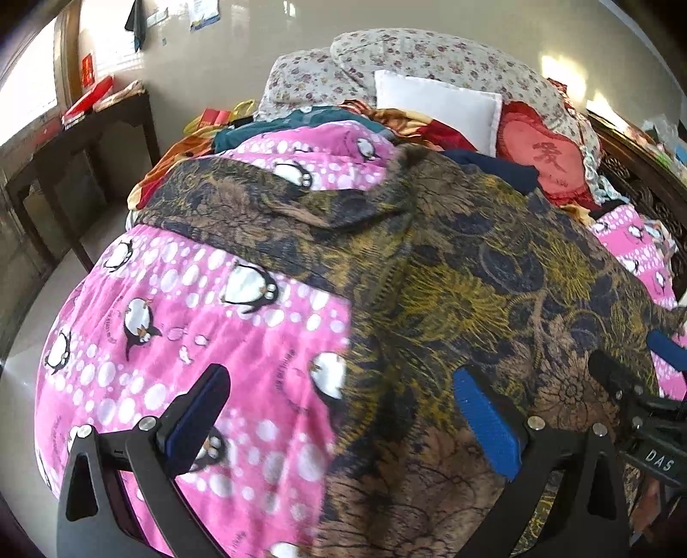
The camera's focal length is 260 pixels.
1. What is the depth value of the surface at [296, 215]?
About 231 mm.
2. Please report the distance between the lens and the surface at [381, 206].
About 206 mm.
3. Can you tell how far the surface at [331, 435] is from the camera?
About 146 mm.
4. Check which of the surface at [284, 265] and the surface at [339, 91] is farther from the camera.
The surface at [339, 91].
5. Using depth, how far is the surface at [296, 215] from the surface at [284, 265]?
About 48 mm.
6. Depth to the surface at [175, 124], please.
About 1123 mm.
